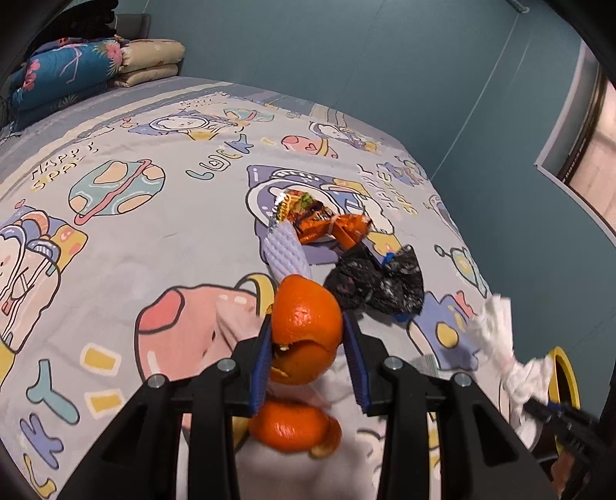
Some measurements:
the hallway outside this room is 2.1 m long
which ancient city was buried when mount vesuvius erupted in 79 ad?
pompeii was buried by the eruption, along with nearby herculaneum.

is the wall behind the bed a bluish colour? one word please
yes

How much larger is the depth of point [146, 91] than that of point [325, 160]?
6.1 inches.

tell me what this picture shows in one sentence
a black gripper is holding something bright orange over a cartoon-print bed scattered with litter, while another gripper on the right holds something white and crumpled.

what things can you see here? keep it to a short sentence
a bed with a cartoon-print cover, shiny wrappers, a crumpled black plastic bag, orange fruit or peel, folded bedding, a yellow-rimmed bin and black grippers.

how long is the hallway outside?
2.1 m

